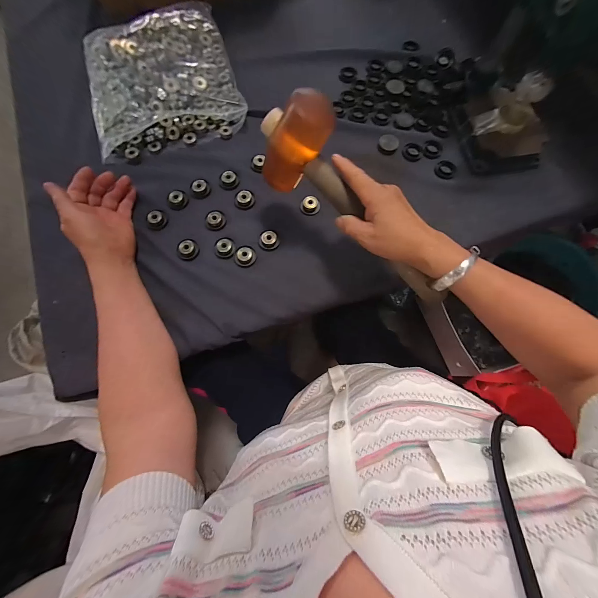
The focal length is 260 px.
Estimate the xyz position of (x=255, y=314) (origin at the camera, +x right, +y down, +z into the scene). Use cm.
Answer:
(-6.3, 2.2, 37.8)

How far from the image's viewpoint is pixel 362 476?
0.590 ft

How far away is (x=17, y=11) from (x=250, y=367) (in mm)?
996

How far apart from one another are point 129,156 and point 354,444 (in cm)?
53.5

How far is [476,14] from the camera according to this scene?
0.56 meters

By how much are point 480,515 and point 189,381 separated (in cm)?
47.4

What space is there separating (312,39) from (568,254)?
78.8cm

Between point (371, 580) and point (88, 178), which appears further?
point (88, 178)

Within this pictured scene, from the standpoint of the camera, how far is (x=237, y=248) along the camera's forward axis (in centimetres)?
39.4

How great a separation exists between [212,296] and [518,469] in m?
0.35

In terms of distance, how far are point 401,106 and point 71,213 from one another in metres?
0.55

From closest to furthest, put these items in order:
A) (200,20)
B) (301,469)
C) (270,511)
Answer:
(270,511) < (301,469) < (200,20)

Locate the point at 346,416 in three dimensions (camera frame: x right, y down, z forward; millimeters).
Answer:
(45, 111, 248)

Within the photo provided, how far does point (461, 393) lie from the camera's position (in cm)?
24.4

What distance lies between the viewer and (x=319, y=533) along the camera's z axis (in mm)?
157

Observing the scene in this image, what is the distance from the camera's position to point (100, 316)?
32.5 centimetres

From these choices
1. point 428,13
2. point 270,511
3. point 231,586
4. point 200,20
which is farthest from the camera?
point 428,13

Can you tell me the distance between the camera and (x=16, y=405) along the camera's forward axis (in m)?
0.32

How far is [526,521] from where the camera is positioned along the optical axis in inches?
5.13

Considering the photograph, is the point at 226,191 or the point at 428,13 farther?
the point at 428,13

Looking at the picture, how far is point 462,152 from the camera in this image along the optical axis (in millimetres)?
448

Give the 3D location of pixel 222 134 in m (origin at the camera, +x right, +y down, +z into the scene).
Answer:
(-0.135, -0.289, 0.459)

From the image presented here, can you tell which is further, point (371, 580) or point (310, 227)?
point (310, 227)
